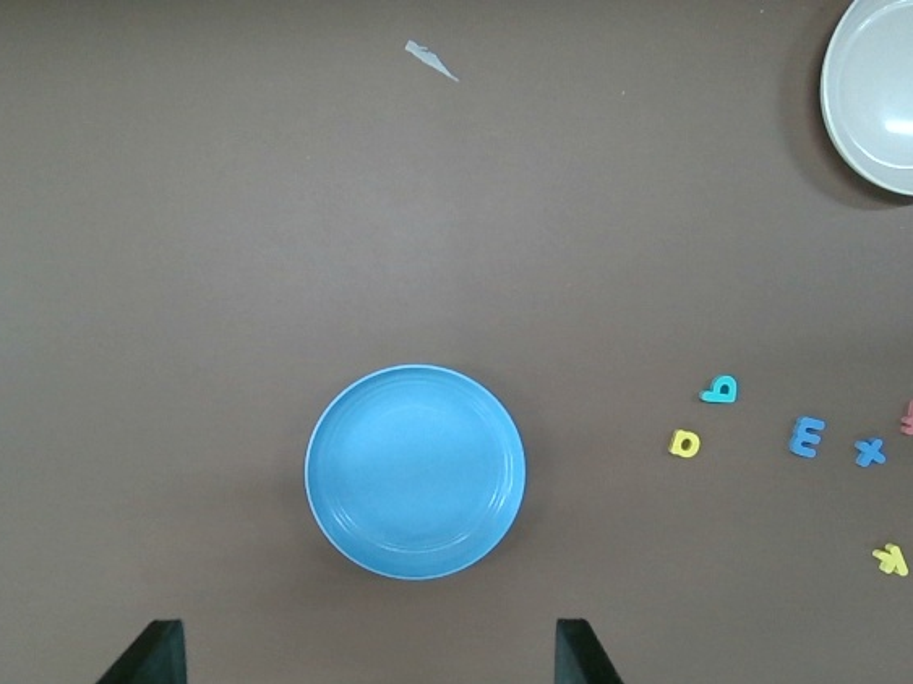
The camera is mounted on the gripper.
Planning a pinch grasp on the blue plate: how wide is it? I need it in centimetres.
19.6
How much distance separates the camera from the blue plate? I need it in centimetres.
58.0
